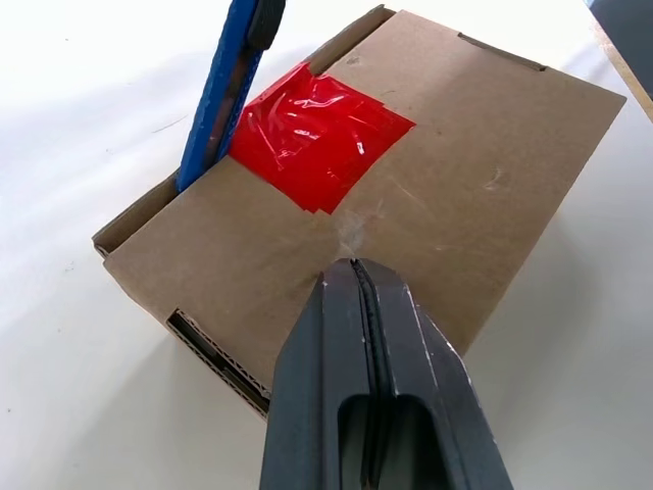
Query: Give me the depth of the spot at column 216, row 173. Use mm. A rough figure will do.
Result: 117
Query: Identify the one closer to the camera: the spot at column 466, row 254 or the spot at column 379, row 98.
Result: spot at column 466, row 254
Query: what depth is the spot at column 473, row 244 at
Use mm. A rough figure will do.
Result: 104
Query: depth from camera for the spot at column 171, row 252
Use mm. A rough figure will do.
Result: 107
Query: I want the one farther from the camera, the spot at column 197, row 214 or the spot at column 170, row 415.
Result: spot at column 170, row 415
